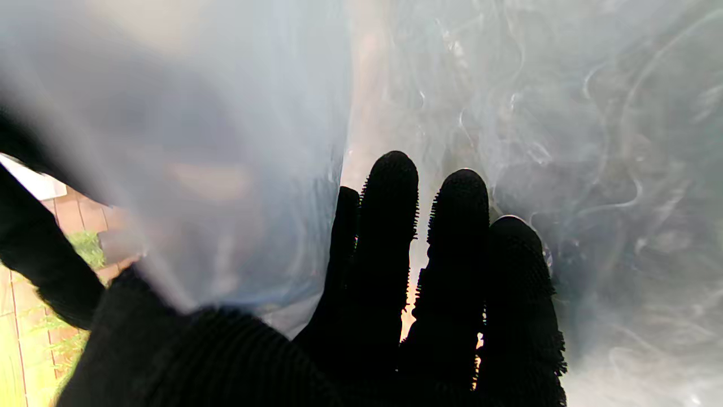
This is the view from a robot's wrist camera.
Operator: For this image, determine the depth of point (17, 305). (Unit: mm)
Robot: 371
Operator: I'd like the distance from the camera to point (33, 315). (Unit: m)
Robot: 0.371
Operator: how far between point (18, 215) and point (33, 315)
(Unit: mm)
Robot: 388
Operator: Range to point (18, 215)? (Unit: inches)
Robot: 4.6
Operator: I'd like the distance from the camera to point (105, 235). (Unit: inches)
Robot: 17.8
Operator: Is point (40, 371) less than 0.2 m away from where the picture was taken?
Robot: No
